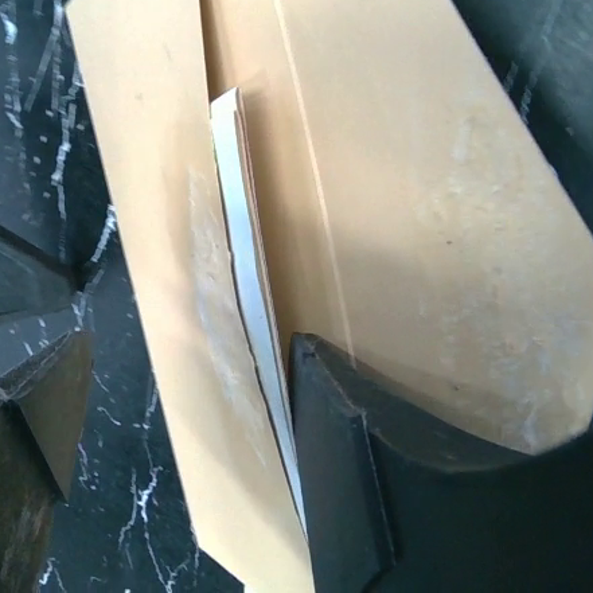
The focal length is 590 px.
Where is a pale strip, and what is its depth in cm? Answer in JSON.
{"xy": [253, 264], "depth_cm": 15.8}
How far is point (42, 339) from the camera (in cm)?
27.4
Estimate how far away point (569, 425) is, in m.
0.129
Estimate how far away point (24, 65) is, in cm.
23.5
